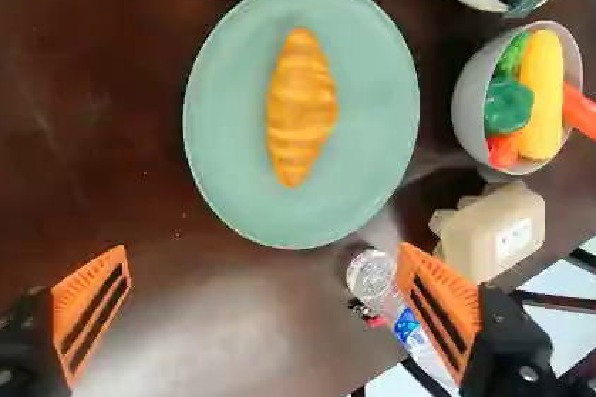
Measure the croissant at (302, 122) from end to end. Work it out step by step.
True size ~ 13.9 cm
Opposite edges: (302, 29), (302, 181)
Size in pixels = 181 - 29 = 152 px
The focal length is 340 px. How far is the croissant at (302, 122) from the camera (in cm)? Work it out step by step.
Depth = focal length * true size / size in pixels = 340 * 13.9 / 152 = 31.1 cm
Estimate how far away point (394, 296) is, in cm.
35.4
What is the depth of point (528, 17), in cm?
43.0
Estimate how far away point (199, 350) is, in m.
0.369
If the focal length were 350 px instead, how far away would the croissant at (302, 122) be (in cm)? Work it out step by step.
Depth = focal length * true size / size in pixels = 350 * 13.9 / 152 = 32.0 cm
